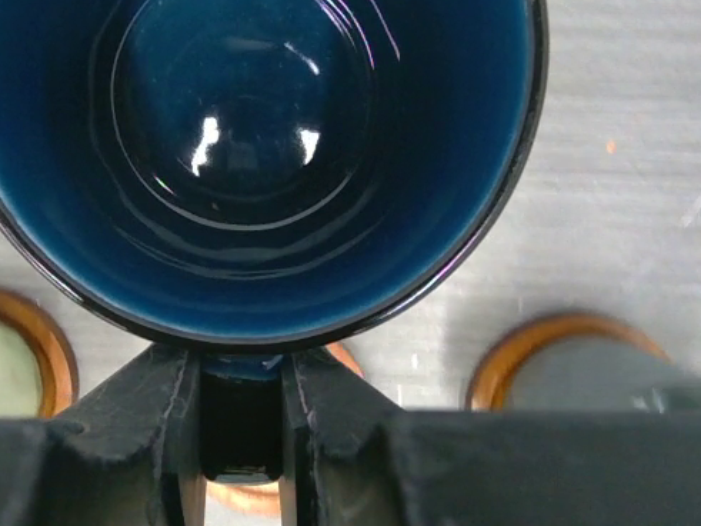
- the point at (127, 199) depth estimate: 0.140 m
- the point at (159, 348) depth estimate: 0.108 m
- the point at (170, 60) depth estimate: 0.143 m
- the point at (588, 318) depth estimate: 0.342 m
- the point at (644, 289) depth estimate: 0.350 m
